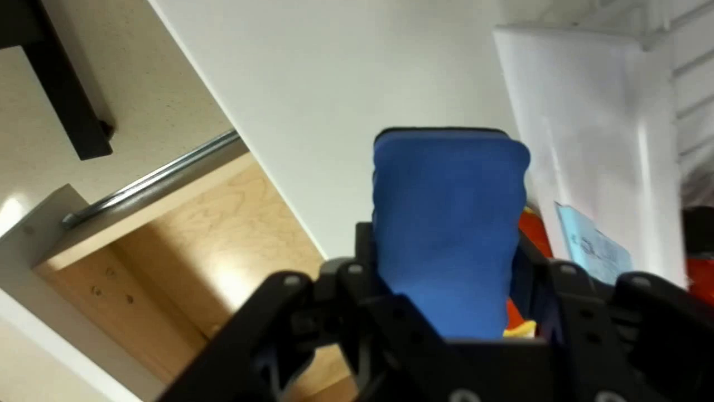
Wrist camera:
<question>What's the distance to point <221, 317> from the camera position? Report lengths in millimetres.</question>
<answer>Close to 492 millimetres.</answer>
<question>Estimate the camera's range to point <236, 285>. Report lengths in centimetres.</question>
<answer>47.9 centimetres or so.</answer>
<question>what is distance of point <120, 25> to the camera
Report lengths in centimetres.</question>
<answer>Close to 91.7 centimetres.</answer>
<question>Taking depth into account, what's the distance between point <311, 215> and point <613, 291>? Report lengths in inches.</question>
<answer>Just about 7.4 inches.</answer>
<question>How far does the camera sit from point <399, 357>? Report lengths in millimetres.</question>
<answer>The depth is 82 millimetres.</answer>
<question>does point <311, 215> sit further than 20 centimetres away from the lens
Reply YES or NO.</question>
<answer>YES</answer>
